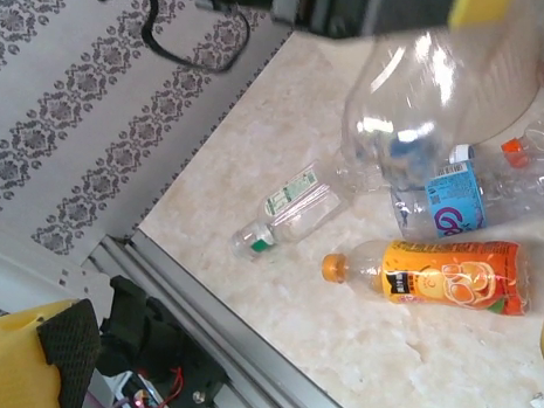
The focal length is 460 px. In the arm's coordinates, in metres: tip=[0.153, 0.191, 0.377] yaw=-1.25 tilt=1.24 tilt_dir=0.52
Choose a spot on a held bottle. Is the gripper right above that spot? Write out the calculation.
Held bottle: at (434, 97)
Going straight down, the gripper lands: below the picture
Offset right in the picture ≈ 0.021 m
Offset up in the picture ≈ 0.140 m
Picture right, in the arm's axes = (cos(yaw), sin(yaw)) = (cos(-1.25), sin(-1.25)) = (0.315, -0.949)
Picture up, in the arm's axes = (-sin(yaw), cos(yaw)) = (0.949, 0.315)
Move = offset right × picture right + offset up × picture up = 0.021 × (0.315, -0.949) + 0.140 × (0.949, 0.315) = (0.139, 0.024) m
Goal = tip + move = (0.153, 0.191) + (0.139, 0.024) = (0.292, 0.215) m
Length of the move = √(0.139² + 0.024²) = 0.141 m
Lined up (within 0.02 m)? 0.141 ≥ 0.02, so no
